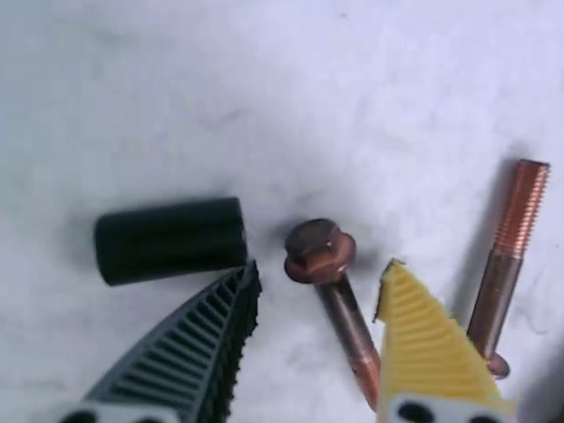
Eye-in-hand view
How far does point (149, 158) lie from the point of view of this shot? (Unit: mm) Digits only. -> 107
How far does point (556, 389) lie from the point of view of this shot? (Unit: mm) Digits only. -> 162
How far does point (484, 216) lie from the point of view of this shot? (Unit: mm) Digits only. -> 132
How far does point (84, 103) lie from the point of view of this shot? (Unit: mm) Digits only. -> 101
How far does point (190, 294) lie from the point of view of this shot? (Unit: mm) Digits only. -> 120
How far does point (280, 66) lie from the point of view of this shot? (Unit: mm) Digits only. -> 107
